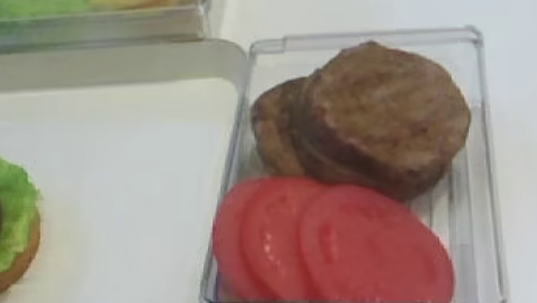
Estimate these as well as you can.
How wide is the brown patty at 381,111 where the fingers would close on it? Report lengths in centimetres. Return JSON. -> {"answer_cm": 8.7}
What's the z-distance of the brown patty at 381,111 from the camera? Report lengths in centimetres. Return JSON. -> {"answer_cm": 40.4}
